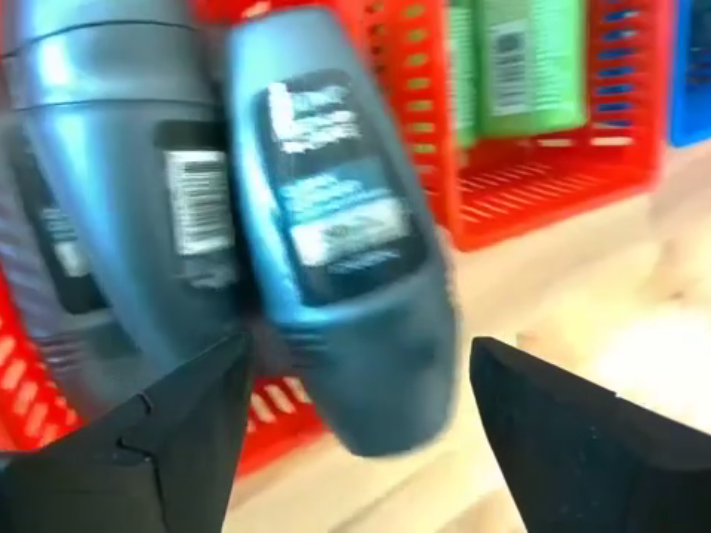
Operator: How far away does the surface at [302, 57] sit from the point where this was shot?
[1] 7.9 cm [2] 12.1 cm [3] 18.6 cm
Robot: 2
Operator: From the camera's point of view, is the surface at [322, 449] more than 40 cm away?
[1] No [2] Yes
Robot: 1
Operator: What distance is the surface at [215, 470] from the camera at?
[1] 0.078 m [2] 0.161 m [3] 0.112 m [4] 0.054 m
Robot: 1
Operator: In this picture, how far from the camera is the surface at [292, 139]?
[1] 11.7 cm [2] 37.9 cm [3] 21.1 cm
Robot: 1
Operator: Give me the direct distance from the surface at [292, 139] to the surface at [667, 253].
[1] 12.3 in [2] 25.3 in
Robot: 1
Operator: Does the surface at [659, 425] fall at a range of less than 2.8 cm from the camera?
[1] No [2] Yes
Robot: 1
